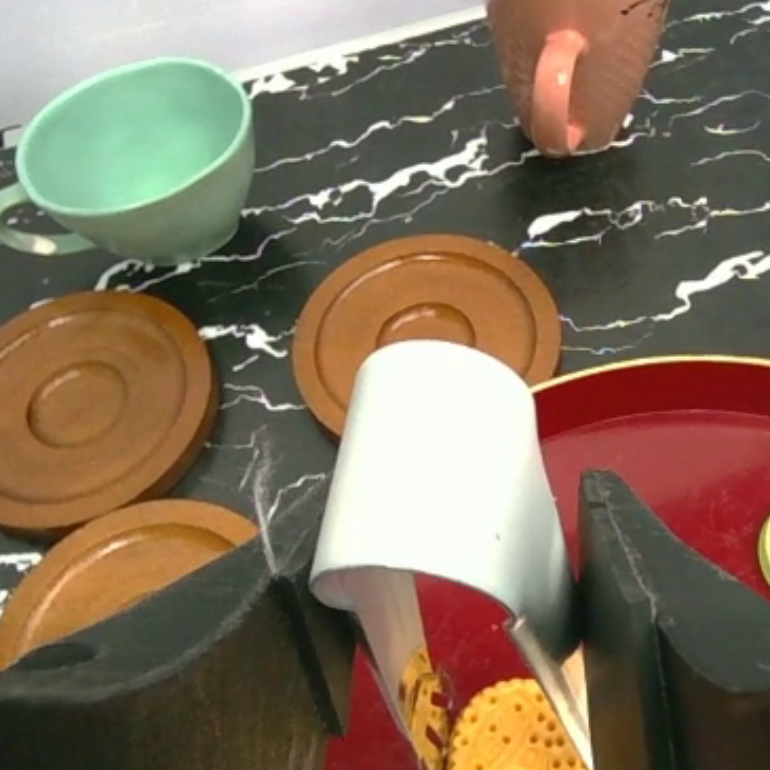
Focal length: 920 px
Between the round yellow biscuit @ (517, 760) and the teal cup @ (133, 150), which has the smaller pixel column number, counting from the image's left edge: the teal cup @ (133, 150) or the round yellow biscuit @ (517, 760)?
the teal cup
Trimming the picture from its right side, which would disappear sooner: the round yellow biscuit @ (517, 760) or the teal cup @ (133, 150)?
the round yellow biscuit
